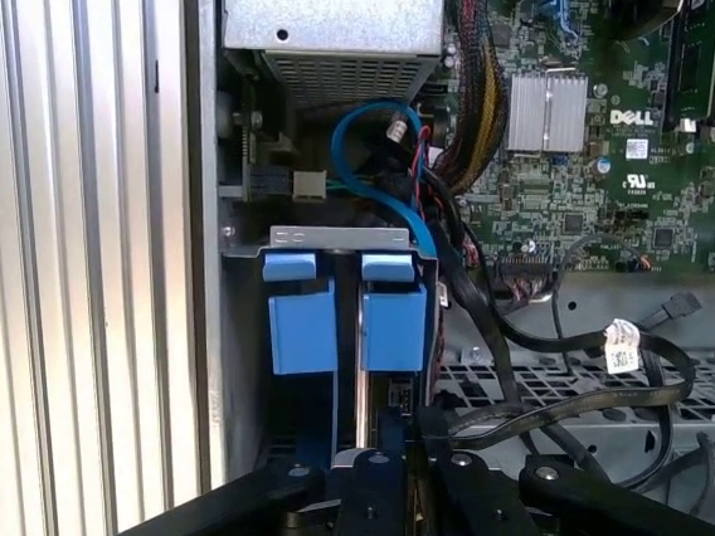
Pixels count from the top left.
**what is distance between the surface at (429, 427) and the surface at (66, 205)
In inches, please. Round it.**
11

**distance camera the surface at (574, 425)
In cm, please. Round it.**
23

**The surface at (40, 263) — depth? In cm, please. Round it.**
32

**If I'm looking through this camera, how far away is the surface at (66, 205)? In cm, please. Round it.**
31

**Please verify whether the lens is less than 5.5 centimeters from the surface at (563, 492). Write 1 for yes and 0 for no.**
0

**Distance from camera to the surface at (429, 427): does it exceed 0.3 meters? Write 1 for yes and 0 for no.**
0

